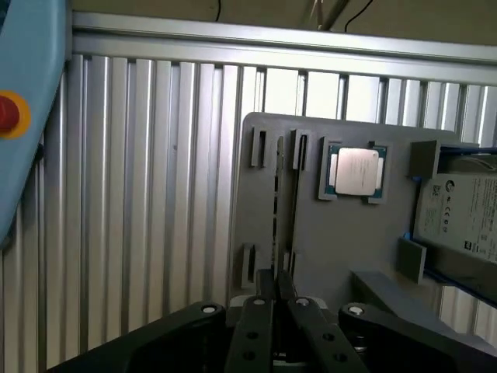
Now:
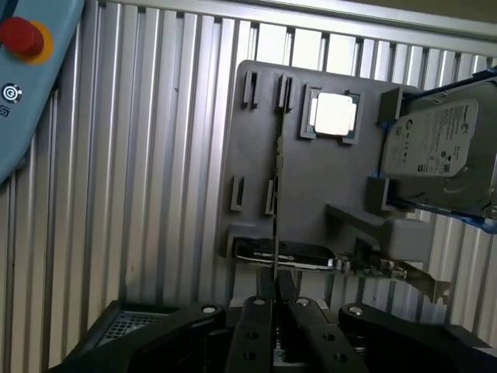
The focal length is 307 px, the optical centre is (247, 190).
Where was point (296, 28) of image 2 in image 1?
[309, 71]
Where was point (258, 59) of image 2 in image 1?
[266, 108]
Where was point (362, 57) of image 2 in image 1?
[387, 97]
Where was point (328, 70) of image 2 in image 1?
[348, 117]
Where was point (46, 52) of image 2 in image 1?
[24, 123]
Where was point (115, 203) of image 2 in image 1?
[111, 278]
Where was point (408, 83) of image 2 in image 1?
[442, 126]
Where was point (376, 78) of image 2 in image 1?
[405, 122]
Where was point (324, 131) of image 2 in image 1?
[346, 192]
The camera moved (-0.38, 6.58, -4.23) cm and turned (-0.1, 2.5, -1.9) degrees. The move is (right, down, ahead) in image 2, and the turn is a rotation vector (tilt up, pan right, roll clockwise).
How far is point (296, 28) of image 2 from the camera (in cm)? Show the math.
In image 1: (309, 71)
Lens distortion: small
Without the rotation = (309, 71) rotated by (0.1, -2.5, 1.9) degrees = (299, 73)
Shift in y = 73 − 28 = 45 px
Pixels from centre = 73 − 190 = -117 px
Depth = (focal length × move down − pixels from centre × move ahead) ÷ shift = (307 × 6.58 − (-117) × (-4.23)) ÷ 45 = (2020.06 − 494.91) ÷ 45 = 1525.15 ÷ 45 = 33.9 cm
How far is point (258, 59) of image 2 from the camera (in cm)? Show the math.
In image 1: (266, 108)
Lens distortion: small
Without the rotation = (266, 108) rotated by (0.1, -2.5, 1.9) degrees = (255, 108)
Shift in y = 108 − 59 = 49 px
Pixels from centre = 108 − 190 = -82 px
Depth = (focal length × move down − pixels from centre × move ahead) ÷ shift = (307 × 6.58 − (-82) × (-4.23)) ÷ 49 = (2020.06 − 346.86) ÷ 49 = 1673.2 ÷ 49 = 34.1 cm
